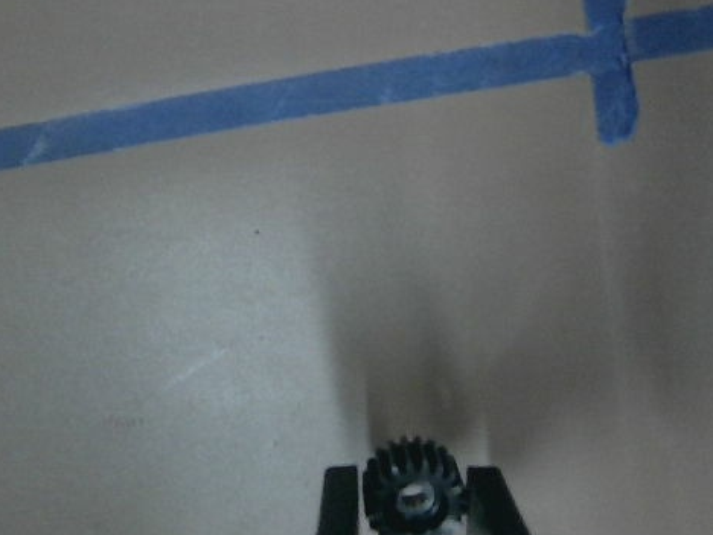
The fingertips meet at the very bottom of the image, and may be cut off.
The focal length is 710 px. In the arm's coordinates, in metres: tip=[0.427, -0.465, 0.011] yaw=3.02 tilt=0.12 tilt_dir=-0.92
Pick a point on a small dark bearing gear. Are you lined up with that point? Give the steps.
Small dark bearing gear: pixel (412, 480)
Where the gripper would land: (411, 511)
Error right in the picture ≈ 0.001 m
Error up in the picture ≈ 0.011 m
Picture right, in the arm's axes = (cos(yaw), sin(yaw)) = (cos(3.02), sin(3.02)) = (-0.993, 0.121)
Picture up, in the arm's axes = (-sin(yaw), cos(yaw)) = (-0.121, -0.993)
Move = error right × picture right + error up × picture up = 0.001 × (-0.993, 0.121) + 0.011 × (-0.121, -0.993) = (-0.002, -0.011) m
Target = tip + move = (0.427, -0.465) + (-0.002, -0.011) = (0.425, -0.476) m
Distance to move = √((-0.002)² + (-0.011)²) = 0.011 m
Lined up (within 0.02 m)? 0.011 < 0.02, so yes
